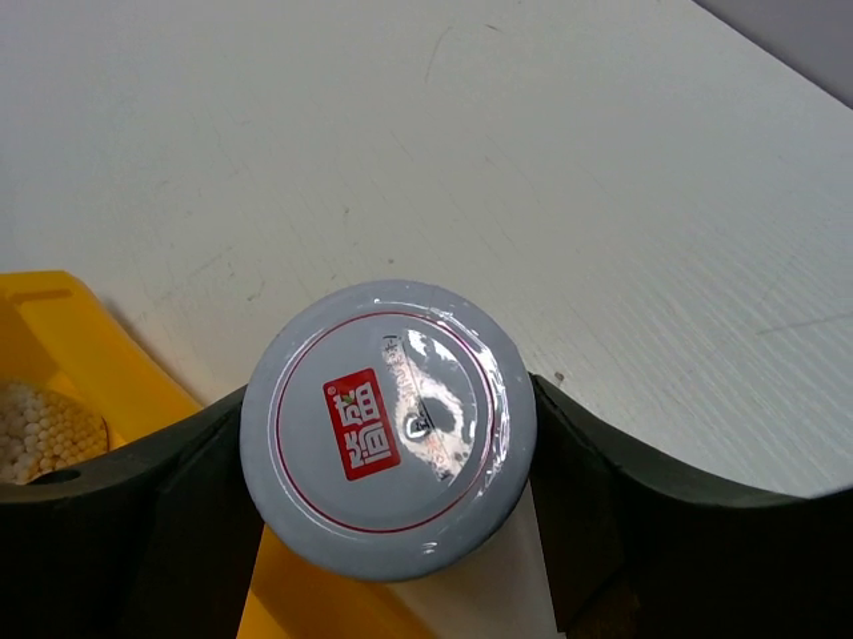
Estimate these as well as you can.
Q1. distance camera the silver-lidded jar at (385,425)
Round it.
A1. 10 cm

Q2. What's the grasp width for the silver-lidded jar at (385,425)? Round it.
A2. 6 cm

